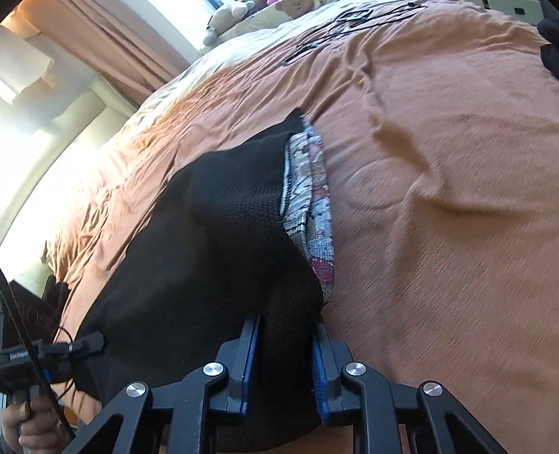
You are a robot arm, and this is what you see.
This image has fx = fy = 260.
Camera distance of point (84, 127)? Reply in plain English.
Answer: Estimated at 1106 millimeters.
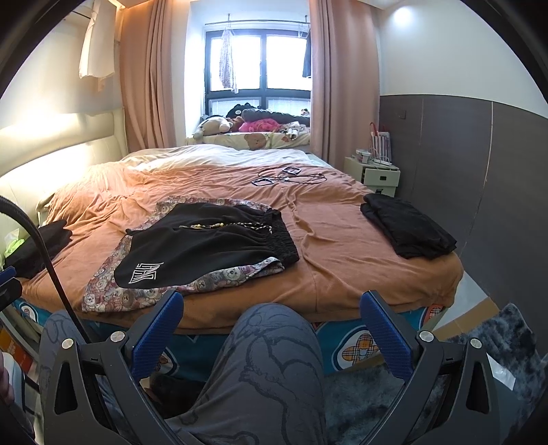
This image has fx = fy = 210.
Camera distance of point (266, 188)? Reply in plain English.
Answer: Estimated at 771 millimeters.
